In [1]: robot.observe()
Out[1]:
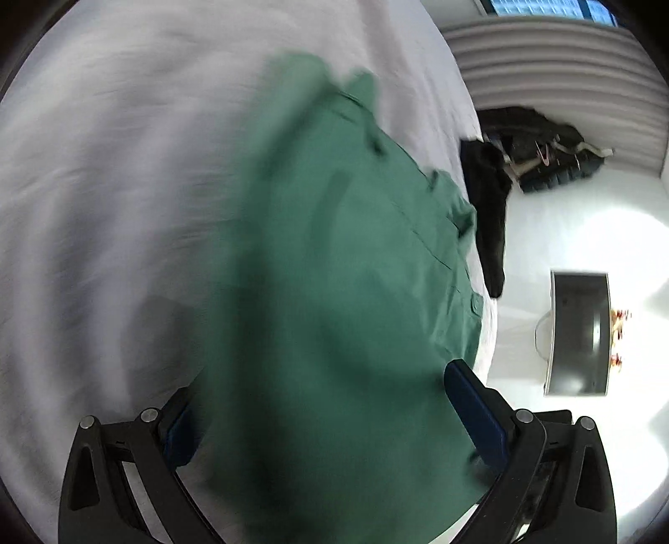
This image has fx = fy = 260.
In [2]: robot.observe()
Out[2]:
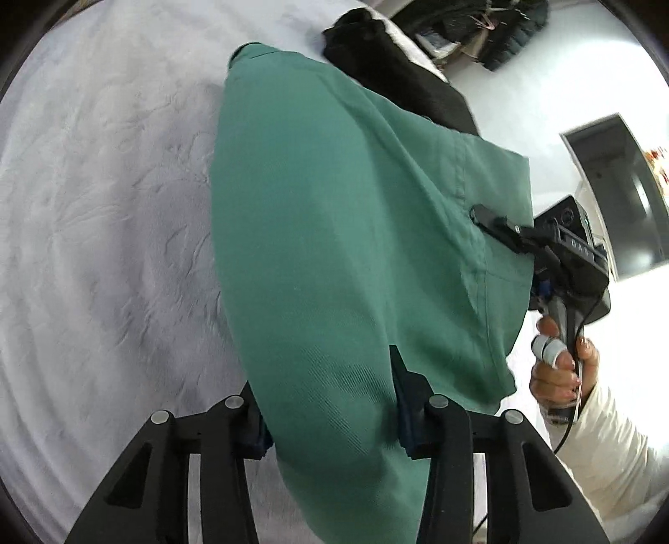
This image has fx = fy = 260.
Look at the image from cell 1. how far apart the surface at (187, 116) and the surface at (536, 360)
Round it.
171cm

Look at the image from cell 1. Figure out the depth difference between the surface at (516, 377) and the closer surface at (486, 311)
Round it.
57cm

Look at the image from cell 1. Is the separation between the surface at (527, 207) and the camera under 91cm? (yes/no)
no

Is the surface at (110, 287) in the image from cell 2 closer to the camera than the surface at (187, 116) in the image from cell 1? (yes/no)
no

